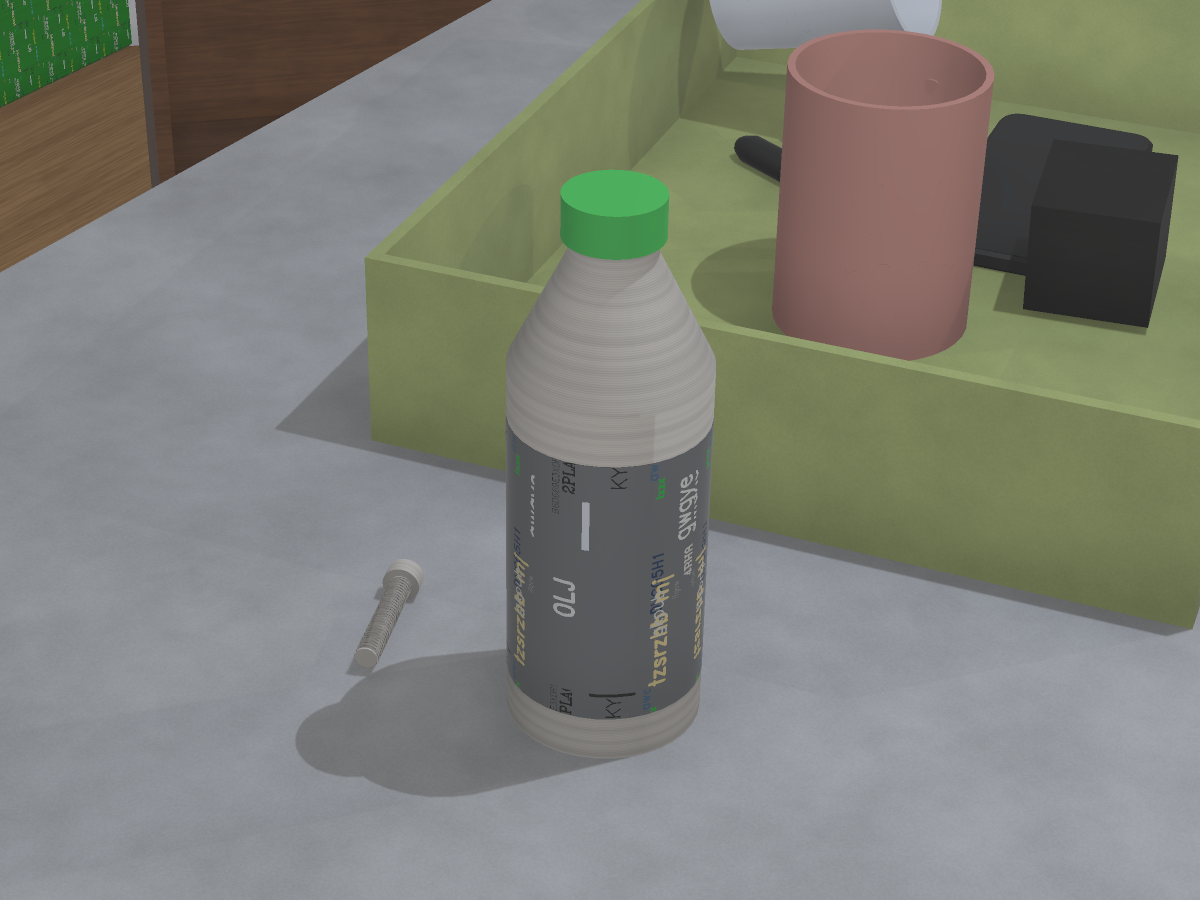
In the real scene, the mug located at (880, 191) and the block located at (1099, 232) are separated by 98mm, point to point.
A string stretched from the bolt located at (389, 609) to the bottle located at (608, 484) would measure 128mm.
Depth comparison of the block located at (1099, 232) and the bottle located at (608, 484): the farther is the block.
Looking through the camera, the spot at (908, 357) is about 934mm away.
